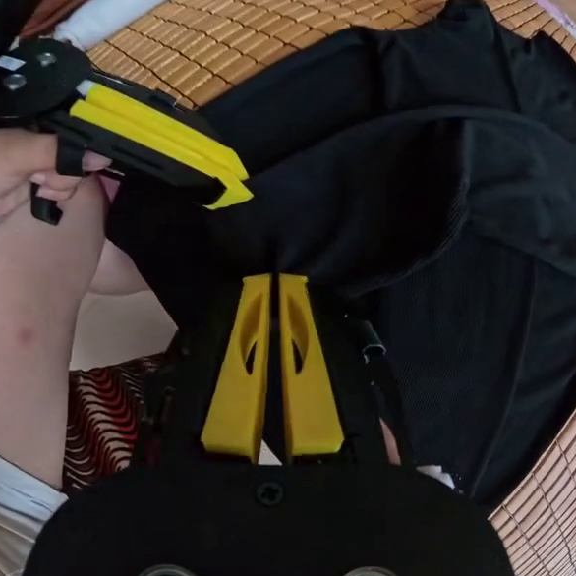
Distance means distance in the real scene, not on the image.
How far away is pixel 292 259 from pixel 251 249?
3.4 cm

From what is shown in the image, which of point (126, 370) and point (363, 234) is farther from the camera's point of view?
point (126, 370)

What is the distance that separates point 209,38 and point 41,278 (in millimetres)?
348

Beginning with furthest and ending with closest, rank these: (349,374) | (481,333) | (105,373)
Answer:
(105,373), (481,333), (349,374)

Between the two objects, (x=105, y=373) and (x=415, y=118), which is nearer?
(x=415, y=118)

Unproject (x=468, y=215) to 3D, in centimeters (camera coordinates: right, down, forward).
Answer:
(14.7, -5.7, 19.3)

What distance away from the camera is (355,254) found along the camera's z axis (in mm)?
206

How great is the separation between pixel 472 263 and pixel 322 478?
0.211 meters

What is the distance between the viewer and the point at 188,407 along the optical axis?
0.065m

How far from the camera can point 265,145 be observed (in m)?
0.218

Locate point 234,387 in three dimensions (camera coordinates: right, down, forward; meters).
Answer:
(-0.014, 0.027, 0.071)

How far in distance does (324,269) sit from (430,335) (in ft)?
0.314

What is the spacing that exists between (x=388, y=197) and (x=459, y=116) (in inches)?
4.63

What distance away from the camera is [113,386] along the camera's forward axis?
0.361 m

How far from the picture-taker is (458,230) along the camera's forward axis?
0.187 m

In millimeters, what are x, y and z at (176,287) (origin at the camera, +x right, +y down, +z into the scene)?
(-101, 0, 236)

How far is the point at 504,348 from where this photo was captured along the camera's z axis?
0.187m

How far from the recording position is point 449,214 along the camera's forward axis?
0.186 m

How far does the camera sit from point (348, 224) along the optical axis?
0.208 metres

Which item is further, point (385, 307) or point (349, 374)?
point (385, 307)

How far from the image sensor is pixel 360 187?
0.684 ft

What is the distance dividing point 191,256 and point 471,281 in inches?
9.28

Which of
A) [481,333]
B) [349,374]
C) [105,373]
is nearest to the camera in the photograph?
[349,374]
